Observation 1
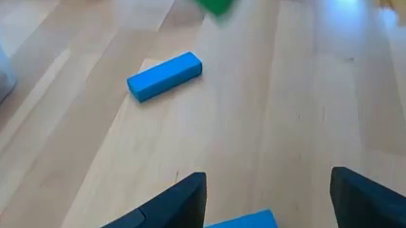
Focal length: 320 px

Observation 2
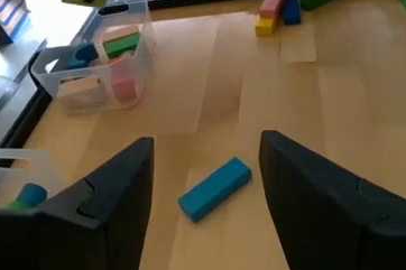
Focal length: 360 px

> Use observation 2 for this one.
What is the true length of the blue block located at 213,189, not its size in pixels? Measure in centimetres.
Roughly 7.8 centimeters
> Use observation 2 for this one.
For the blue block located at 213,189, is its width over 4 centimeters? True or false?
False
